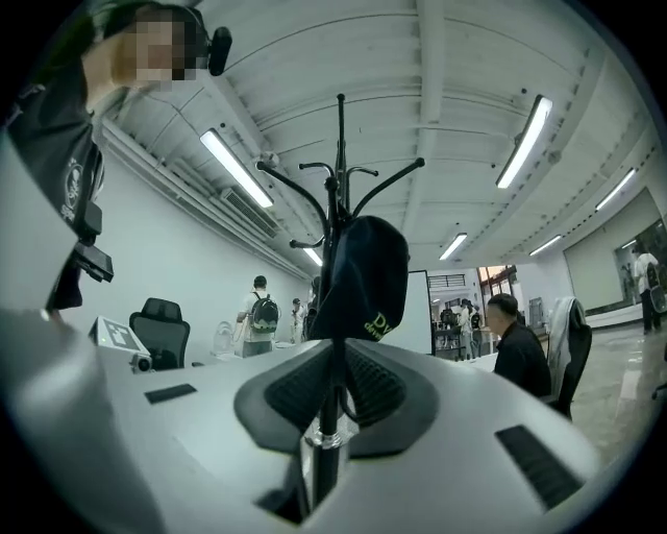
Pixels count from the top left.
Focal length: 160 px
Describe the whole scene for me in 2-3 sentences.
This is a wide fisheye view of a bright room with a white beamed ceiling and long strip lights. A black coat stand with a dark item hanging on it stands in the middle, behind a white surface in the foreground. A man in black sits on the right, someone with a blurred face leans in at the upper left, and more people stand in the background, including one with a backpack.
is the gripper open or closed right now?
I can't say for sure, because the dark ridged pads at the bottom center look like gripper fingers but the gap between them isn't clear.
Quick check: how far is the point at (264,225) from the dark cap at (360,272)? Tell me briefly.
3.03 meters or so.
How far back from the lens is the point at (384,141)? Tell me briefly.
Estimated at 1.47 meters.
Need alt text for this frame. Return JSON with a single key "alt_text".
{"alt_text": "Fisheye view of a bright white office with a black coat rack in the center, a dark bag hanging from it, and several people in the room."}
